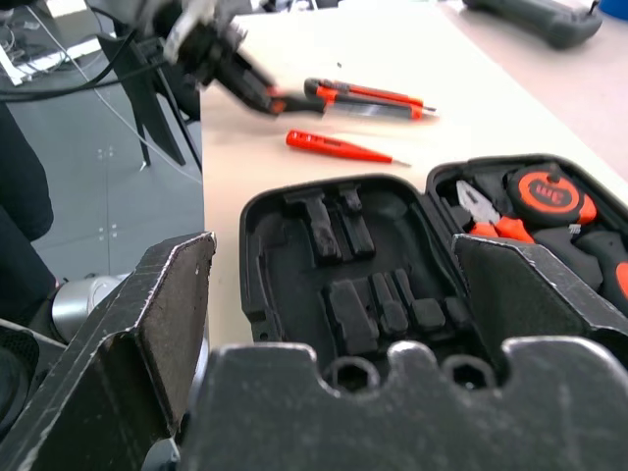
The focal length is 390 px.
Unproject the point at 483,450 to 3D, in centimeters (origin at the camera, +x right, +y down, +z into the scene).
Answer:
(1.7, 2.2, 3.9)

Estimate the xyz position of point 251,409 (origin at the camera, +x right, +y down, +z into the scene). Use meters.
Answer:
(-0.007, 0.020, 0.044)

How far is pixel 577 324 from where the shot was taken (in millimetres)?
60

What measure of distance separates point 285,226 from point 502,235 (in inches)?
6.31

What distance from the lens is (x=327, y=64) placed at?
524mm

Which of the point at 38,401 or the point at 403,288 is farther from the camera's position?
the point at 403,288

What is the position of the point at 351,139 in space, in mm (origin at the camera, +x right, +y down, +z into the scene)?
(42, -94, 404)

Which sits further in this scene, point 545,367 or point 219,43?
point 219,43

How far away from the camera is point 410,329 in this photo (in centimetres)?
23.7

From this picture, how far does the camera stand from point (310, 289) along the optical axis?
0.269 meters

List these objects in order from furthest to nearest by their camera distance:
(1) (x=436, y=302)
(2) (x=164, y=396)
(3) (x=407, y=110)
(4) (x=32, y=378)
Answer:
1. (3) (x=407, y=110)
2. (4) (x=32, y=378)
3. (1) (x=436, y=302)
4. (2) (x=164, y=396)

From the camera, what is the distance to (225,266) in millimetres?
296

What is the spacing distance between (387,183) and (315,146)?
0.316ft

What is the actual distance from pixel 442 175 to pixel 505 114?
17.2cm

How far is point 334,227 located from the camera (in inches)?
11.76

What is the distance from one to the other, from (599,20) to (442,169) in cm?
38.8

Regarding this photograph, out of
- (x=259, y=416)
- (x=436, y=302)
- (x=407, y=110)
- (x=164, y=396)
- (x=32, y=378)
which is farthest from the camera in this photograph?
(x=407, y=110)

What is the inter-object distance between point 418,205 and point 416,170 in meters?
0.084

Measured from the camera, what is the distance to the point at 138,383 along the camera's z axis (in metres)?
0.061

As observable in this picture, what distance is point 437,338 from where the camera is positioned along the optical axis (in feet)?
0.760

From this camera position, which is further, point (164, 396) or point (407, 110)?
point (407, 110)

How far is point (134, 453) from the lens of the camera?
6.1cm

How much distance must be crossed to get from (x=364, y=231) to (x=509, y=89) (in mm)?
317
